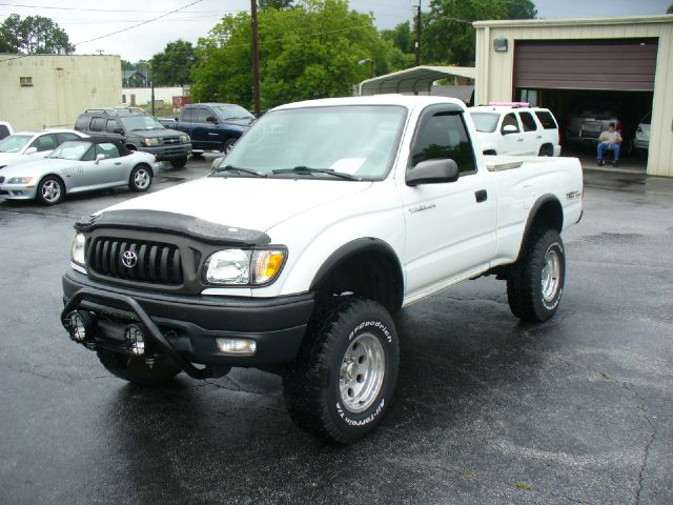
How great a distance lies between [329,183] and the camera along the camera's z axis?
185 inches

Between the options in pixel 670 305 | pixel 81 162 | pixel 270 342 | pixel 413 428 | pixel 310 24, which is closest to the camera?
pixel 270 342

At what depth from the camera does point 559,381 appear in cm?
523

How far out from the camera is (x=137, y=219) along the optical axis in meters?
4.07

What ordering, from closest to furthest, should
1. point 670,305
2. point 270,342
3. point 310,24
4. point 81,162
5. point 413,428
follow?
point 270,342 < point 413,428 < point 670,305 < point 81,162 < point 310,24

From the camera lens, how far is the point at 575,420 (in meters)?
4.55

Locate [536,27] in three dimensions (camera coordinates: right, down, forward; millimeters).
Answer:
(6325, -7088, 23078)

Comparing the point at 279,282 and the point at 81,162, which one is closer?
the point at 279,282

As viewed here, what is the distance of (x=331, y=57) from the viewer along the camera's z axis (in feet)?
185

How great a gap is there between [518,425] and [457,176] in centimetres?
164

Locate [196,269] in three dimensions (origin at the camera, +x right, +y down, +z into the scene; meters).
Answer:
(-0.74, 0.09, 3.83)

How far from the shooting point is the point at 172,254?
393cm

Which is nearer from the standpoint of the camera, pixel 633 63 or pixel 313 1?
pixel 633 63

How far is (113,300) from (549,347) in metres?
3.60

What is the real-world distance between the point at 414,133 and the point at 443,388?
179 cm

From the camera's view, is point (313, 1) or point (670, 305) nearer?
point (670, 305)

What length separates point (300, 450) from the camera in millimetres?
4223

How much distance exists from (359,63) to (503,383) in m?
52.9

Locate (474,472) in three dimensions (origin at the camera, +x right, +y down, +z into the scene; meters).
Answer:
(0.74, 1.18, 3.91)

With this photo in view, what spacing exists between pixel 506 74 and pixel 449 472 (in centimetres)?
2203

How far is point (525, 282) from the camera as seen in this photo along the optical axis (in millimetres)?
6301

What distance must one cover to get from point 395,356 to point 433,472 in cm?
83

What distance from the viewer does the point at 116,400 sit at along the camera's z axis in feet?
16.6
